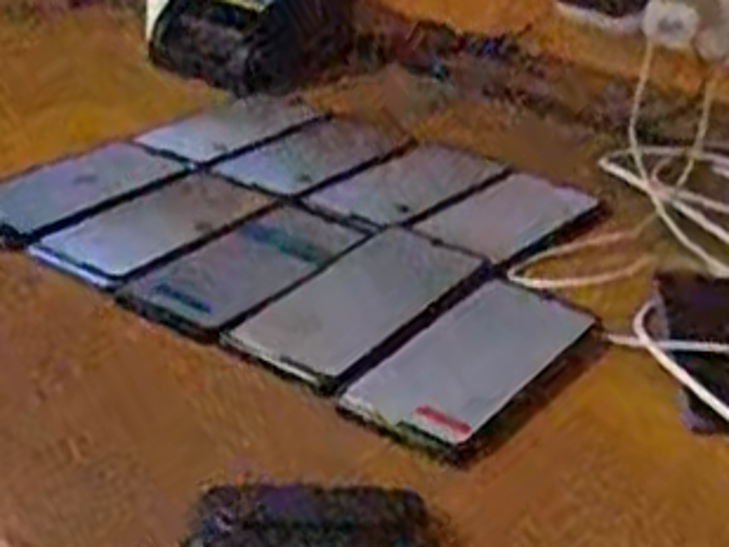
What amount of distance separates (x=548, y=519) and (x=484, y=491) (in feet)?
0.109

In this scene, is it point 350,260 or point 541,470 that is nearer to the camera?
point 541,470

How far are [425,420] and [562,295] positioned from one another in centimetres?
15.5

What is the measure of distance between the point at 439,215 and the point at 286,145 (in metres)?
0.158

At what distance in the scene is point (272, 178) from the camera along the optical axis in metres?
1.011

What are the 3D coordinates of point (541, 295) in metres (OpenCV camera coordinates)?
(0.104, 0.013, 0.794)

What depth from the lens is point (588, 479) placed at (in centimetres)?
65.9

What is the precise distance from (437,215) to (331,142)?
0.461 feet

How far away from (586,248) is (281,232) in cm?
19.3

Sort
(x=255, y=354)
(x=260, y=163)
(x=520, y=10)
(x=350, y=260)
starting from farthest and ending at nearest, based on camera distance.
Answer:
(x=520, y=10) > (x=260, y=163) > (x=350, y=260) > (x=255, y=354)

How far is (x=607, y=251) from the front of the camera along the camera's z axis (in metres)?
0.855

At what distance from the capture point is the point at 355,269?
2.663 feet

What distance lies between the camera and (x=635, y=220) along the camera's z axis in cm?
89.5

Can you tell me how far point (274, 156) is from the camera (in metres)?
1.015

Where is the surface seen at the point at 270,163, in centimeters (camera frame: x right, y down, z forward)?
(-7.1, -8.3, 101.2)

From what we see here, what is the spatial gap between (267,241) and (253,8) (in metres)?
0.376

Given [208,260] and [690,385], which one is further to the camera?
[208,260]

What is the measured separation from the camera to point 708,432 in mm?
705

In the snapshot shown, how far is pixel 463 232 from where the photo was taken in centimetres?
91.8

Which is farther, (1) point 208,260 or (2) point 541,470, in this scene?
(1) point 208,260

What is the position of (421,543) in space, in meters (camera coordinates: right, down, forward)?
(0.025, 0.121, 0.599)

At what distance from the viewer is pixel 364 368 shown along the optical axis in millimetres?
712

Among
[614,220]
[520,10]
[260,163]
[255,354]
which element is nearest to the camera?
[255,354]
